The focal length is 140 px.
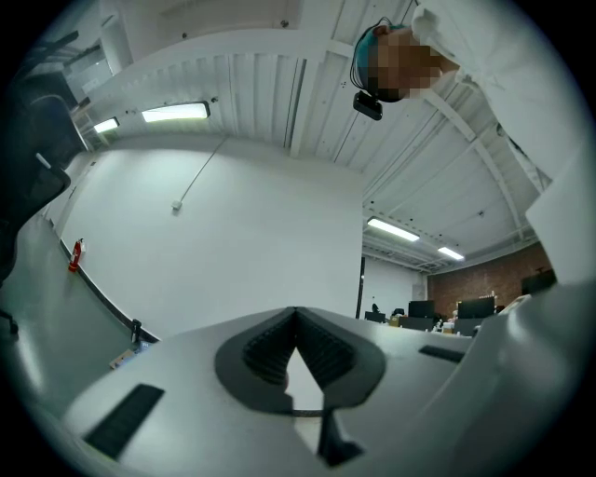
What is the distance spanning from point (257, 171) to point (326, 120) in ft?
3.124

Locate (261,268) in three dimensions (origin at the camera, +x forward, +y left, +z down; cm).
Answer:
(109.9, 30.0, 23.7)

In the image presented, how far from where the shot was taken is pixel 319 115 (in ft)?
3.967

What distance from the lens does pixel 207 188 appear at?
125.0 centimetres

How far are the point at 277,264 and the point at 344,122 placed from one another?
161.8 cm

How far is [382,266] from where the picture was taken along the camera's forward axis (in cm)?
414.7

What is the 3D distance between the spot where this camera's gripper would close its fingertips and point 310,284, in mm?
1070

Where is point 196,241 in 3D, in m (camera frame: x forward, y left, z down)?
(1.068, 0.891, 0.020)

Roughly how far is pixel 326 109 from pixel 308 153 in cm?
59.4

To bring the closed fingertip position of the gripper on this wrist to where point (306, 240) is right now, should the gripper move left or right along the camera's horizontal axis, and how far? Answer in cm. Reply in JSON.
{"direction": "right", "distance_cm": 6.7}

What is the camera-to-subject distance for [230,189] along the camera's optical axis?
1.286 m

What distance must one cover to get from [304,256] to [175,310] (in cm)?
119.2

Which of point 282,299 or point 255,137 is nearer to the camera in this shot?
point 282,299

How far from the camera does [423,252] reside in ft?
10.932

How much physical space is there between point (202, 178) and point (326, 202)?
4.480ft

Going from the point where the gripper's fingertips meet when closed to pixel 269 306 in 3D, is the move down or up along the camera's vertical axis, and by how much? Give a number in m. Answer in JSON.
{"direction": "down", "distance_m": 0.464}

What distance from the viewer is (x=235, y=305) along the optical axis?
973 millimetres

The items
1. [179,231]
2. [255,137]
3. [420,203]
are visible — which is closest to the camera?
[179,231]

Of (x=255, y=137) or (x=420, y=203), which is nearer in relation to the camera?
(x=255, y=137)

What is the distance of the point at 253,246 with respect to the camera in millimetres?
1147

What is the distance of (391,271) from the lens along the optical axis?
415.2cm

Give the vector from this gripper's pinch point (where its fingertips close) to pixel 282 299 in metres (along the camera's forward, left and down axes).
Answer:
(0.942, 0.132, 0.420)

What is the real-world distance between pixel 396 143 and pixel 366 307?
3.993 m

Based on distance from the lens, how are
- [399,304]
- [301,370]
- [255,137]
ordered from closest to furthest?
[301,370] → [255,137] → [399,304]

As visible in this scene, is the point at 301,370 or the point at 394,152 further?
the point at 394,152

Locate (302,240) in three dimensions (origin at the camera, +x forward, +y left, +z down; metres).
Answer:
(1.240, -0.033, 0.013)

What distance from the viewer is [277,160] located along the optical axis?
151.8cm
